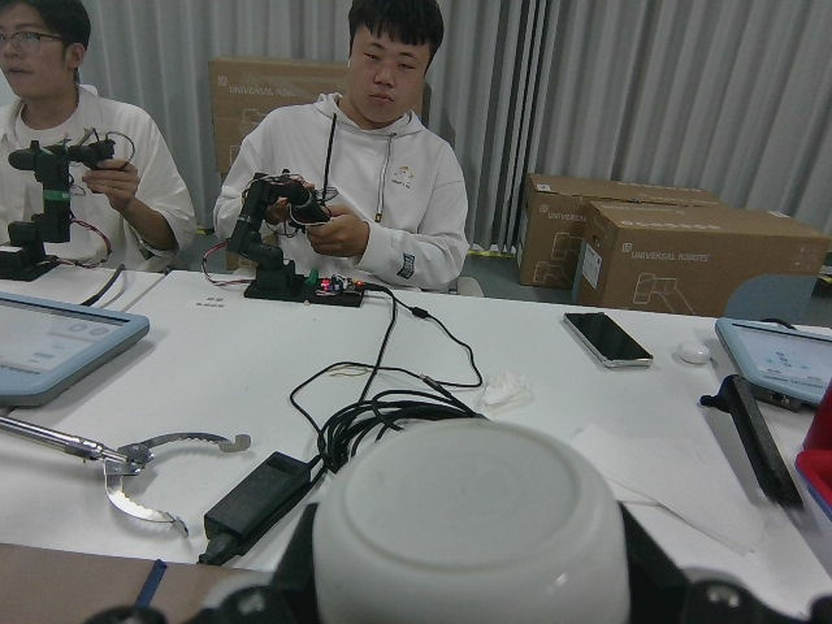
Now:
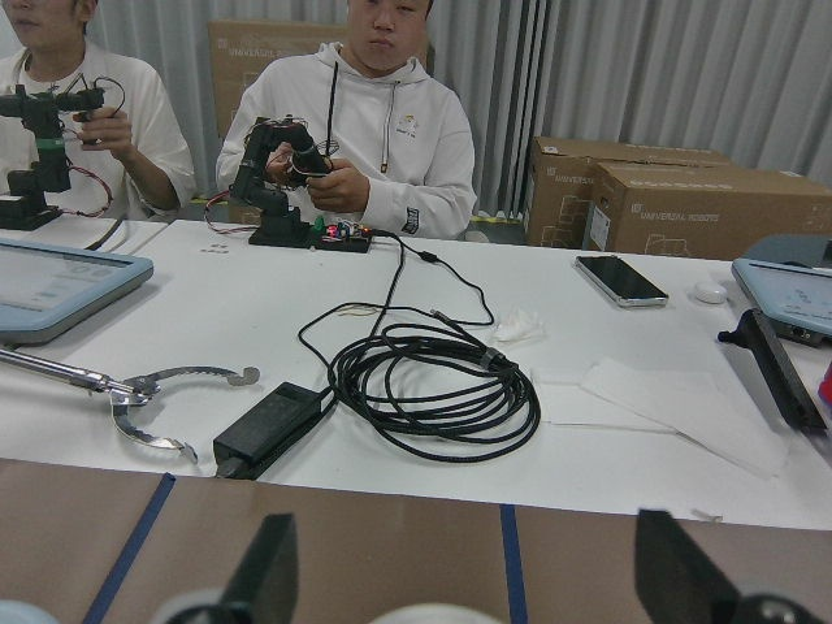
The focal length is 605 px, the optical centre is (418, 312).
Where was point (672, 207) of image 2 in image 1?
[663, 247]
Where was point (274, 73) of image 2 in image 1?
[274, 123]
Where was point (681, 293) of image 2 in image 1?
[666, 352]
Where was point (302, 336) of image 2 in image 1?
[293, 398]
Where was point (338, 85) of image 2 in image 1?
[336, 136]
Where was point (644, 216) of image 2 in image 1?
[634, 255]
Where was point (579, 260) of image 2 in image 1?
[566, 317]
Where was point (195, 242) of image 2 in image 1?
[191, 295]
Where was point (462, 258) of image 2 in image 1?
[452, 313]
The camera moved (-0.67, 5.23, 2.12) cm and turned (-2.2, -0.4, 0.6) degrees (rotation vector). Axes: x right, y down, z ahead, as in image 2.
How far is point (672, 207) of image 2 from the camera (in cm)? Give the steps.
In image 1: (663, 247)
Lens distortion: small
With the camera's turn undone = (663, 247) rotated by (2.2, 0.4, -0.6) degrees = (668, 221)
Disparity in y = 221 − 207 = 14 px
Pixels from centre = 221 − 312 = -91 px
Depth = (focal length × move down − pixels from centre × move ahead) / disparity = (605 × 5.23 − (-91) × 2.12) / 14 = (3164.15 − (-192.92)) / 14 = 3357.07 / 14 = 239.8 cm
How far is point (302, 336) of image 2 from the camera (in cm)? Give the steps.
In image 1: (293, 398)
Lens distortion: small
With the camera's turn undone = (293, 398) rotated by (2.2, 0.4, -0.6) degrees = (299, 376)
Disparity in y = 376 − 336 = 40 px
Pixels from centre = 376 − 312 = 64 px
Depth = (focal length × move down − pixels from centre × move ahead) / disparity = (605 × 5.23 − 64 × 2.12) / 40 = (3164.15 − 135.68) / 40 = 3028.47 / 40 = 75.7 cm
